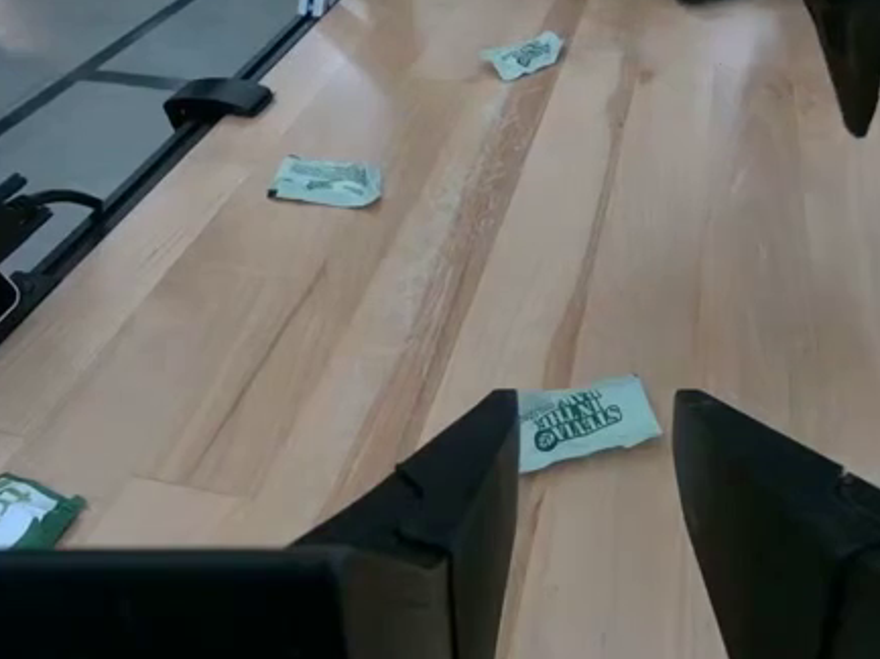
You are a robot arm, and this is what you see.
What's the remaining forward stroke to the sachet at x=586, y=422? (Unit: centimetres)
11
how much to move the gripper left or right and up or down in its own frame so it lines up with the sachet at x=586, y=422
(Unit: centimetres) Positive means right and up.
(1, -7)
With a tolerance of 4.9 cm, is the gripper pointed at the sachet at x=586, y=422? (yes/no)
No
